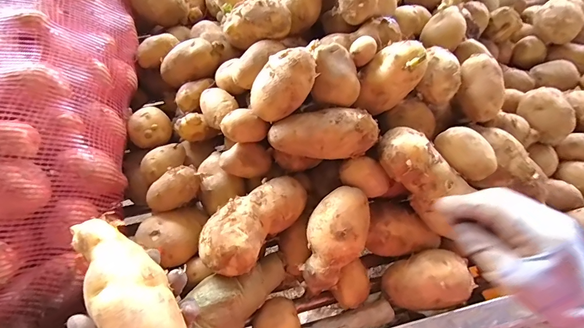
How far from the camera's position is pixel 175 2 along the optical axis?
564 mm

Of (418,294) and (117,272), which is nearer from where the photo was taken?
(117,272)

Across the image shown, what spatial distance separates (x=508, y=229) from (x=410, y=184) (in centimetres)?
12.4

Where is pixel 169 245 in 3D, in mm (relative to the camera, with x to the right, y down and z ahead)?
(-142, 94, 380)

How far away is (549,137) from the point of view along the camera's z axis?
51.3 centimetres

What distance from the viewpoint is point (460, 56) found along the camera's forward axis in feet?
1.66

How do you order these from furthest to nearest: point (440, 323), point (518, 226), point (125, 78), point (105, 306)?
point (125, 78) > point (440, 323) > point (518, 226) > point (105, 306)

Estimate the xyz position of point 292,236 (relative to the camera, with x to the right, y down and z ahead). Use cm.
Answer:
(0.0, 9.3, 43.2)

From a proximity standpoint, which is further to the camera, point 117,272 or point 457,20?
point 457,20

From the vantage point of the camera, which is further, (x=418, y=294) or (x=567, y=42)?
(x=567, y=42)

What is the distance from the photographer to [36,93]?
34.8cm

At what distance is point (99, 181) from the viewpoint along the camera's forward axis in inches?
14.69

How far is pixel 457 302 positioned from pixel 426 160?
0.535 feet

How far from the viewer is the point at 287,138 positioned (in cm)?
39.3

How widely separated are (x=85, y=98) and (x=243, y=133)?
196 mm

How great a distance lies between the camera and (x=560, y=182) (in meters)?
0.49

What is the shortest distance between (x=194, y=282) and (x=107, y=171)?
0.17 metres

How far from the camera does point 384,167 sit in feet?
1.33

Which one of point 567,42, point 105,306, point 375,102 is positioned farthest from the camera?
point 567,42

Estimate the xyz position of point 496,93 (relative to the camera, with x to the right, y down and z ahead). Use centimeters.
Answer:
(25.1, -8.7, 44.4)

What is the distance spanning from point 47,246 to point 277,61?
1.028 feet

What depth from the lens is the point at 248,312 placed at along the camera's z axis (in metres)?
0.37

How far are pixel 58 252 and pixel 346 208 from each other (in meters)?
0.31
